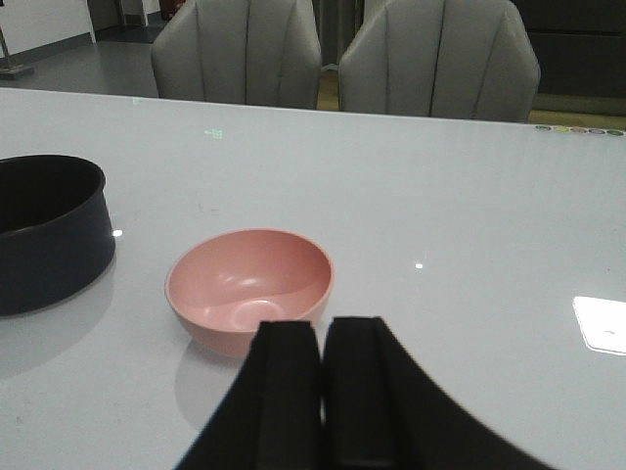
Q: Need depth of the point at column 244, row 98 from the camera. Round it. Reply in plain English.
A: 1.41 metres.
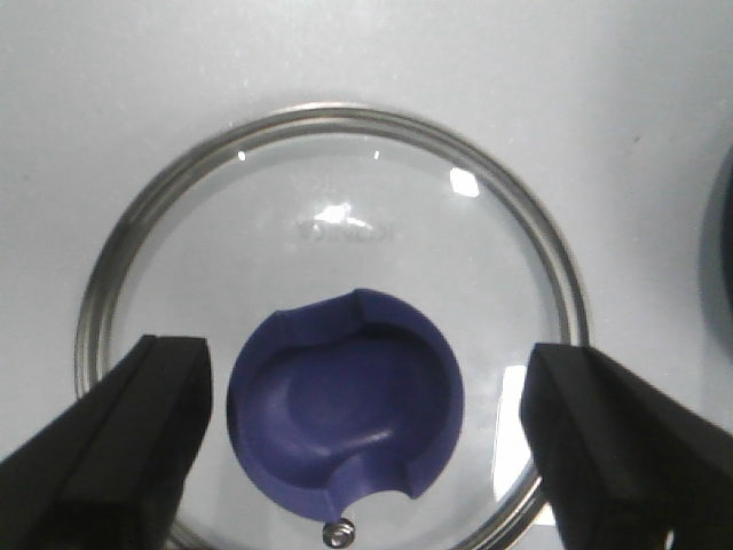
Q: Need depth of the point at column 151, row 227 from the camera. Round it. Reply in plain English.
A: 0.19 metres.
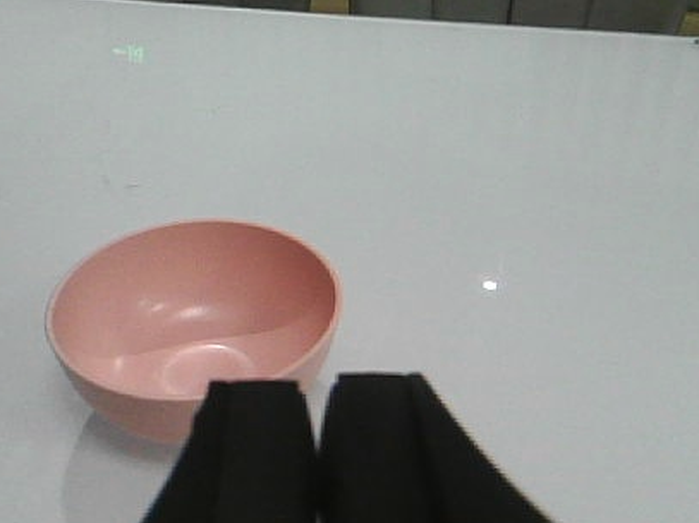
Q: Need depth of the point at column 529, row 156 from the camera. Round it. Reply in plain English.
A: 0.63 metres.
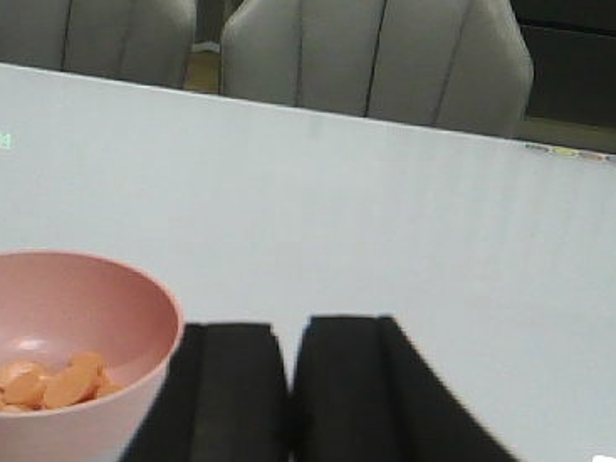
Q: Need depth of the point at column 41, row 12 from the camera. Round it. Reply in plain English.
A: 1.36 metres.
